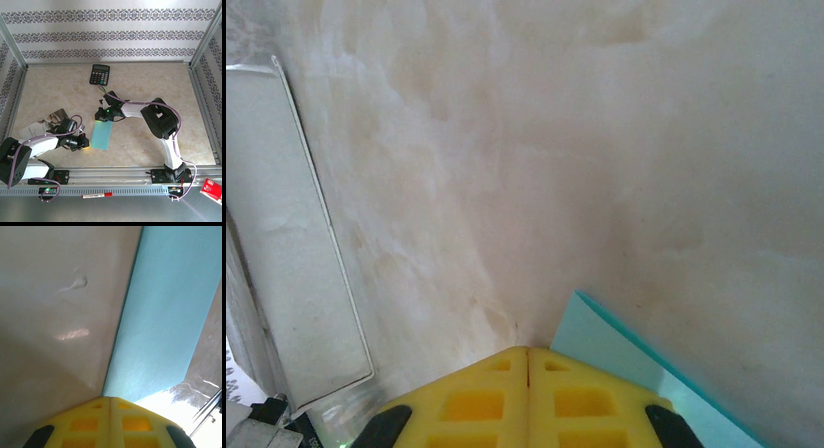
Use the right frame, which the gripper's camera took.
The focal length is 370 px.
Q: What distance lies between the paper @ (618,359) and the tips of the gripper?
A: 2.8 centimeters.
